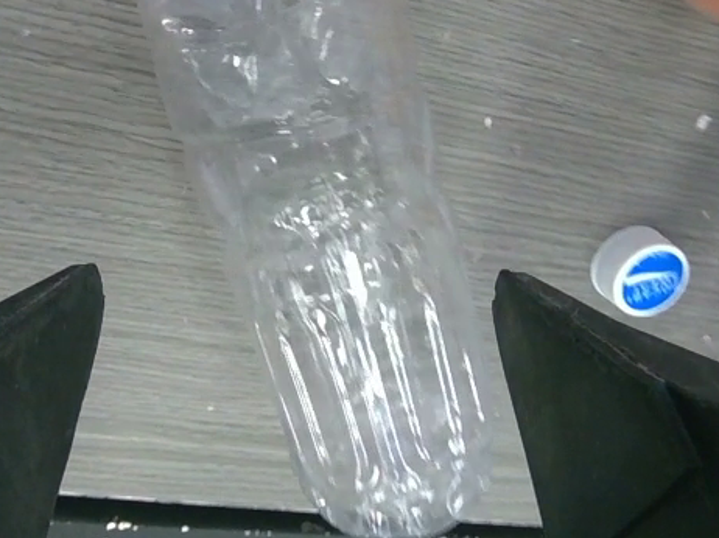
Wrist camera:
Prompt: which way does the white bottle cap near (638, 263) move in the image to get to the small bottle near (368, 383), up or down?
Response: down

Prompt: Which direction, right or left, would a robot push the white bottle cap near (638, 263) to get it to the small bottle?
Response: left

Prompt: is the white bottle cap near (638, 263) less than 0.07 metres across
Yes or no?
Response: yes

